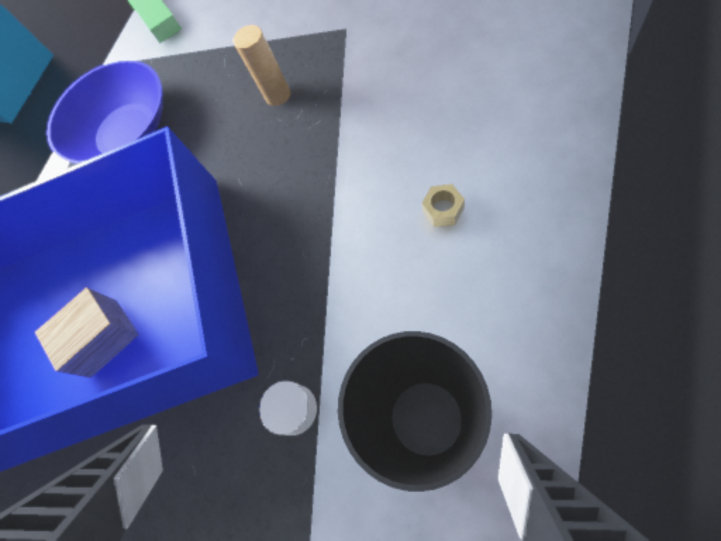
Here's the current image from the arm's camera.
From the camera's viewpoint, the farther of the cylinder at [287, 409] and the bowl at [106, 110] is the bowl.
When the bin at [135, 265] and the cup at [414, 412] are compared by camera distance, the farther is the bin.
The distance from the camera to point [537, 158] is 40 centimeters.
